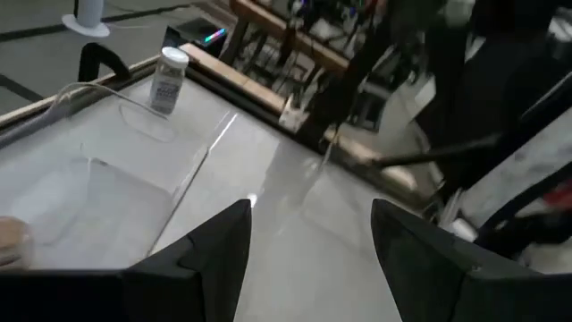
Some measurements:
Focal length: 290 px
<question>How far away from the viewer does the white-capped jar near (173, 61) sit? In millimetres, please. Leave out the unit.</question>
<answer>475</answer>
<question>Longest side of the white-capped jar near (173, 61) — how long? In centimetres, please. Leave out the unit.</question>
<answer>11.7</answer>
